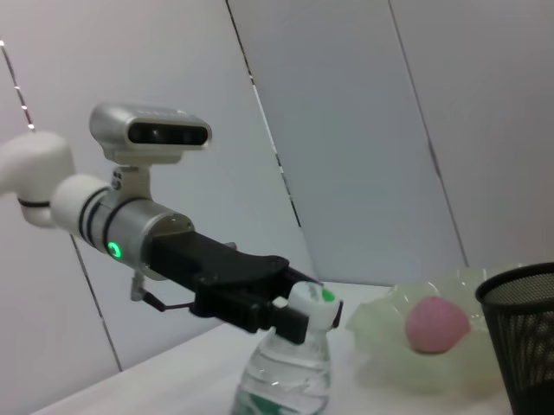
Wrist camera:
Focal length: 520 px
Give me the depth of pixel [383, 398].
Roughly 0.509 meters.
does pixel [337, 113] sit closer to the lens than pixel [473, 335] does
No.
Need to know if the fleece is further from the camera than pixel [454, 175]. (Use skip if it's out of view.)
skip
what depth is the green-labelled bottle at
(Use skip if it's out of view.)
Roughly 0.424 meters.
